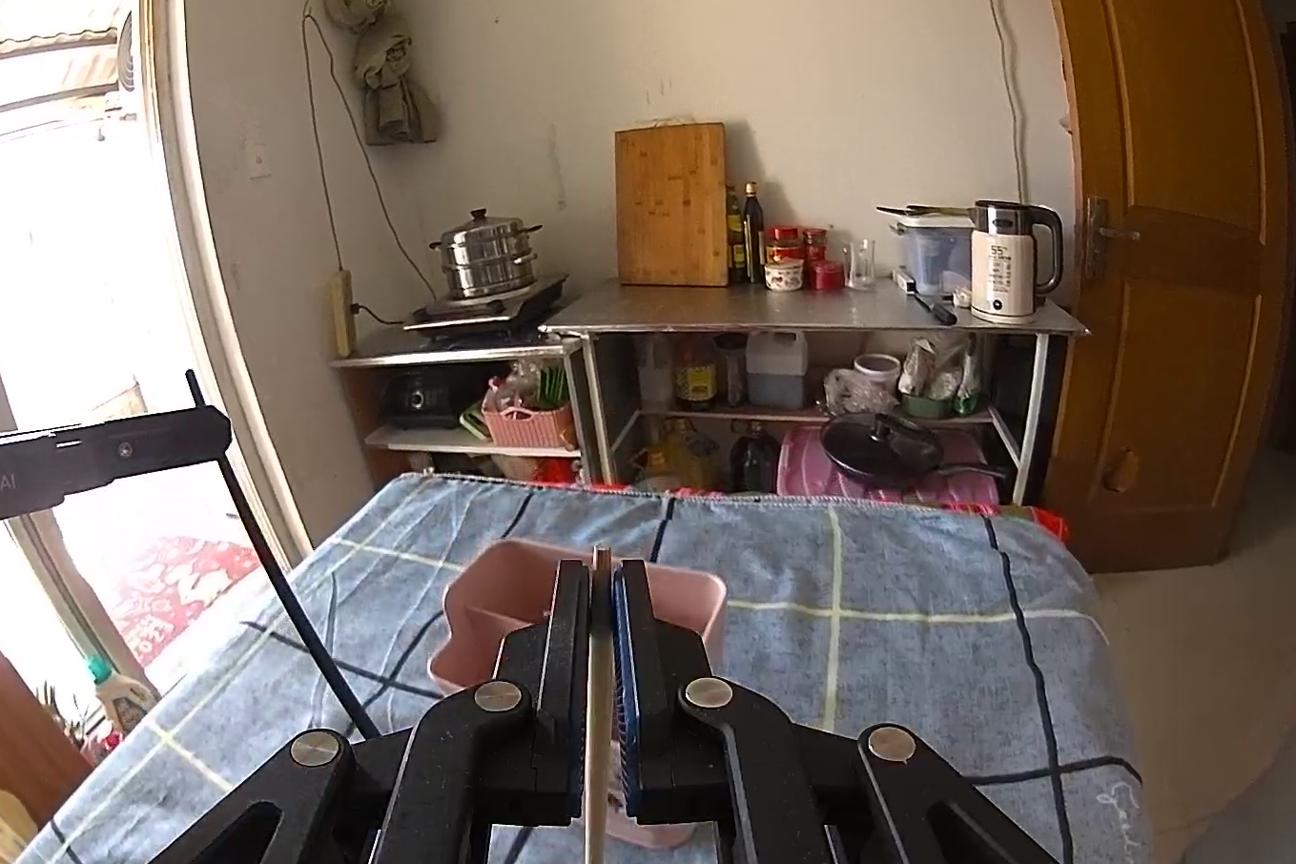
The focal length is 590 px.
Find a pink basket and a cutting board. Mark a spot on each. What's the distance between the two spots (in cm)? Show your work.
Pink basket: at (515, 426), depth ≈ 141.6 cm
Cutting board: at (669, 173), depth ≈ 143.4 cm
Gap in the image plane ≈ 77.4 cm
Depth gap = 143.4 - 141.6 = 1.8 cm
Straight-line distance = √(gap in the image plane² + depth gap²) = √(77.4² + 1.8²) = 77.4 cm
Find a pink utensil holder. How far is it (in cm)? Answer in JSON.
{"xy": [500, 594], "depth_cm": 34.6}
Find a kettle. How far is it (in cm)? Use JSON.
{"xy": [1008, 289], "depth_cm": 91.1}
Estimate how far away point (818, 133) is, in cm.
129.6
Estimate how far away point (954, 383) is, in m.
1.30
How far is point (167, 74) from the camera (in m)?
0.94
